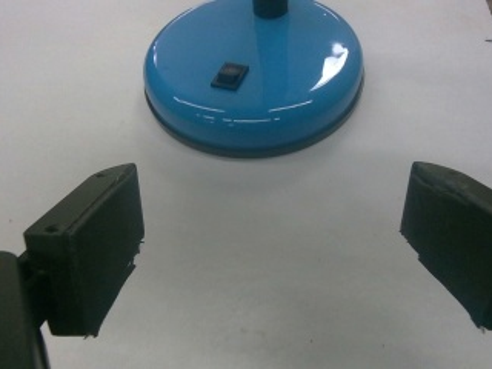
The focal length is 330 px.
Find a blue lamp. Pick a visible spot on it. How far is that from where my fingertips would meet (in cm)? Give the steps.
Where the fingertips would meet: pixel (274, 210), depth ≈ 11.2 cm
Blue lamp: pixel (254, 71), depth ≈ 19.1 cm
Forward = object depth - fingertip depth = 19.1 - 11.2 = 7.9 cm
Right of the fingertips ≈ -0.5 cm
Down from the fingertips ≈ -7.3 cm
Total distance = sqrt(forward^2 + right^2 + down^2) = sqrt(7.9^2 + (-0.5)^2 + (-7.3)^2) = 10.8 cm
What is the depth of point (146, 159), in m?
0.187
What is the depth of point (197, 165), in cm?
18.3
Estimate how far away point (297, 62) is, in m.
0.193
